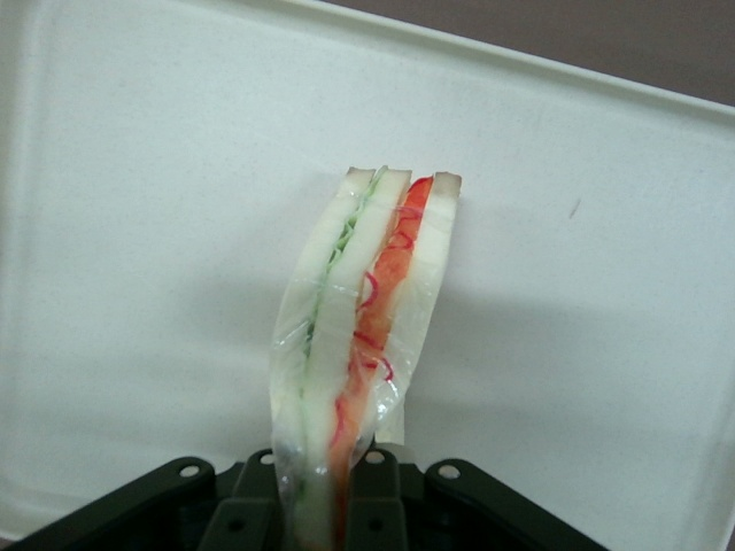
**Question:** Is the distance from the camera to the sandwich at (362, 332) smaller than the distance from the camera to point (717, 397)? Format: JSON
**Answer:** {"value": true}

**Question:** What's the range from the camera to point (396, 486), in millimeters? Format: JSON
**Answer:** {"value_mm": 104}

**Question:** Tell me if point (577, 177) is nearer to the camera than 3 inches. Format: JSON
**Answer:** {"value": false}

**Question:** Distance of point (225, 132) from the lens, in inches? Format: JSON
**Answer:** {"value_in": 7.7}

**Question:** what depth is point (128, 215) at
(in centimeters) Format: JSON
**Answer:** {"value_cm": 20.0}

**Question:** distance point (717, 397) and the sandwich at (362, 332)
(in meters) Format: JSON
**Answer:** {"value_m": 0.204}

